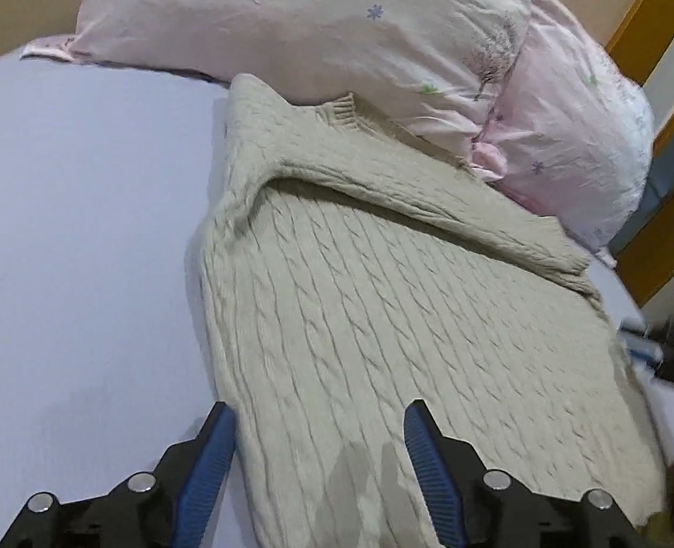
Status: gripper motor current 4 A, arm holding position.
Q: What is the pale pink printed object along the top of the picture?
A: A pillow
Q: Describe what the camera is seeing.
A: A cream cable-knit sweater is laid out on a pale bluish sheet, with its upper part folded over. Pale pink pillows with small printed designs sit behind it. Black gripper fingers with blue pads reach in from the bottom of the picture.
Q: depth of the bed near <12, 262>
A: 116 mm.
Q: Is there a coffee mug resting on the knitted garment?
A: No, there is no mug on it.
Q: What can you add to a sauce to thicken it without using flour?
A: A cornstarch slurry
Q: Give me the depth of point <421, 537>.
A: 108 mm.
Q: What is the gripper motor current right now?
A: 4 A
